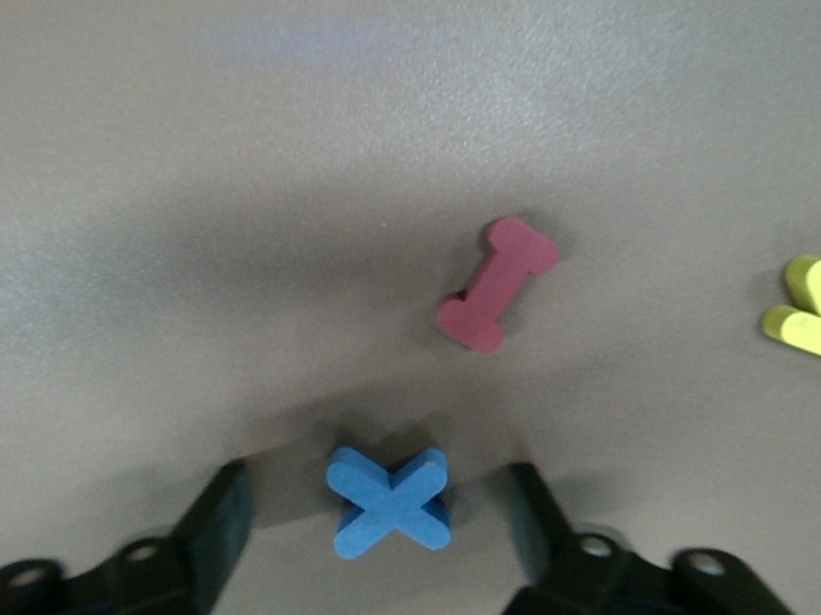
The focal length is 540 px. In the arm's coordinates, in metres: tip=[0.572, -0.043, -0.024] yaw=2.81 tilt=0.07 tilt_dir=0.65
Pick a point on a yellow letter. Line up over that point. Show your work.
Yellow letter: pixel (817, 311)
Going straight down, the gripper lands at: (380, 478)
Offset right in the image ≈ 0.108 m
Offset up in the image ≈ 0.057 m
Image right, in the arm's axes = (cos(yaw), sin(yaw)) = (cos(2.81), sin(2.81)) = (-0.946, 0.326)
Image up, in the arm's axes = (-sin(yaw), cos(yaw)) = (-0.326, -0.946)
Move = offset right × image right + offset up × image up = 0.108 × (-0.946, 0.326) + 0.057 × (-0.326, -0.946) = (-0.121, -0.019) m
New position = tip + move = (0.572, -0.043) + (-0.121, -0.019) = (0.451, -0.062) m
Length of the move = √((-0.121)² + (-0.019)²) = 0.122 m
Lined up before the move (within 0.02 m)? 0.122 ≥ 0.02, so no
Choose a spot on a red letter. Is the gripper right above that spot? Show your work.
Red letter: pixel (496, 285)
Going straight down, the gripper lands at: (380, 478)
Offset right in the image ≈ 0.032 m
Offset up in the image ≈ 0.065 m
Image right, in the arm's axes = (cos(yaw), sin(yaw)) = (cos(2.81), sin(2.81)) = (-0.946, 0.326)
Image up, in the arm's axes = (-sin(yaw), cos(yaw)) = (-0.326, -0.946)
Move = offset right × image right + offset up × image up = 0.032 × (-0.946, 0.326) + 0.065 × (-0.326, -0.946) = (-0.051, -0.051) m
New position = tip + move = (0.572, -0.043) + (-0.051, -0.051) = (0.521, -0.094) m
Length of the move = √((-0.051)² + (-0.051)²) = 0.072 m
Lined up (within 0.02 m)? 0.072 ≥ 0.02, so no
